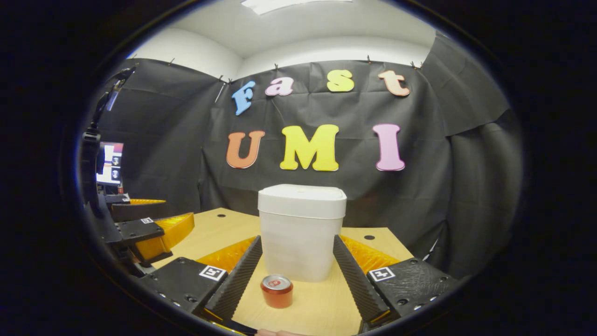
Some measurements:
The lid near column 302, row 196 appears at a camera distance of 30.6cm.
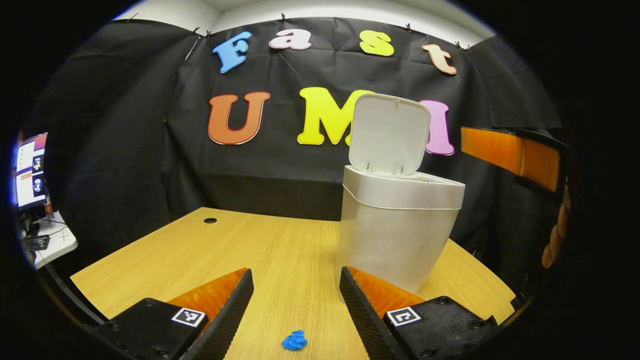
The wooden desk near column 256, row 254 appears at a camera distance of 38.2cm.
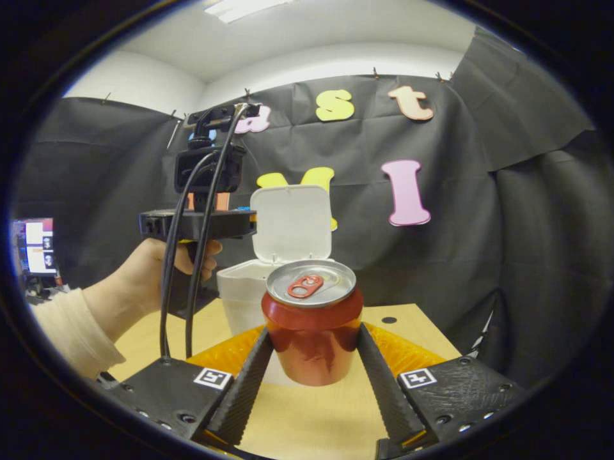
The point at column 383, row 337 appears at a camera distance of 10.6cm.
